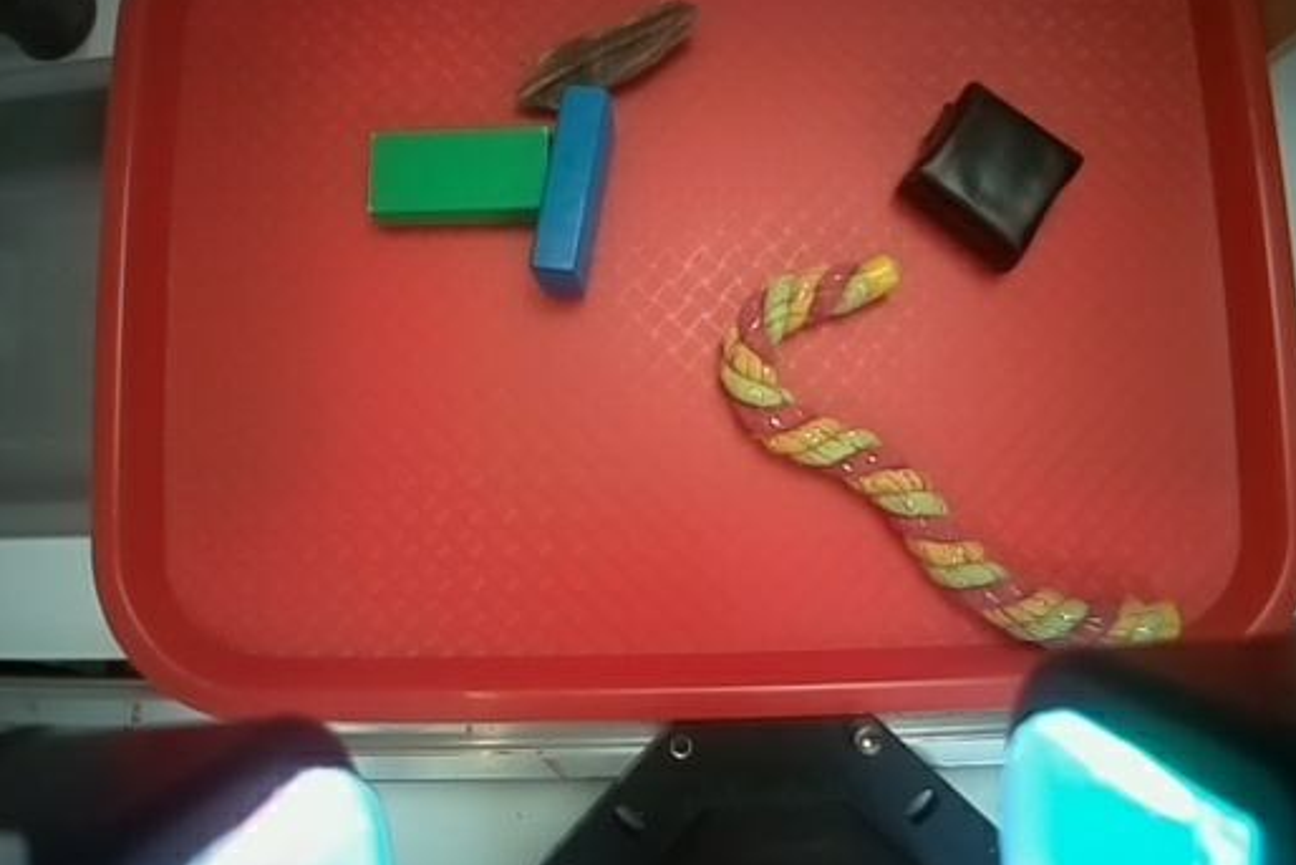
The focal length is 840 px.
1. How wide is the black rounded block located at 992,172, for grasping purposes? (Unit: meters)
approximately 0.046 meters
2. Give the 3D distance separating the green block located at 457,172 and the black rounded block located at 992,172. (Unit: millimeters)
approximately 175 millimeters
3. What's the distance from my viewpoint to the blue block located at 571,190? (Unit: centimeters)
approximately 25.7 centimeters
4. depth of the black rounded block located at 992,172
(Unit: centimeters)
approximately 26.6 centimeters
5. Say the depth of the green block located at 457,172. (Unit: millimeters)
approximately 273 millimeters
